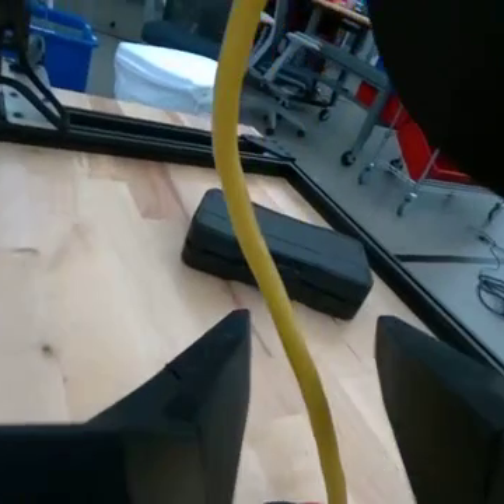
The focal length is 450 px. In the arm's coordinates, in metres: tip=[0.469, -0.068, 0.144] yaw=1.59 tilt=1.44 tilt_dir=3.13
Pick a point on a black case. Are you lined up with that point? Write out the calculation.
Black case: pixel (319, 258)
Going straight down, the gripper lands: below the image
Error right in the image: about 0.058 m
Error up in the image: about 0.240 m
Image right, in the arm's axes = (cos(yaw), sin(yaw)) = (cos(1.59), sin(1.59)) = (-0.019, 1.000)
Image up, in the arm's axes = (-sin(yaw), cos(yaw)) = (-1.000, -0.019)
Move = error right * image right + error up * image up = 0.058 * (-0.019, 1.000) + 0.240 * (-1.000, -0.019) = (-0.241, 0.053) m
New position = tip + move = (0.469, -0.068) + (-0.241, 0.053) = (0.228, -0.015) m
Distance to move = sqrt((-0.241)^2 + 0.053^2) = 0.247 m
Lined up (within 0.02 m)? 0.247 >= 0.02, so no
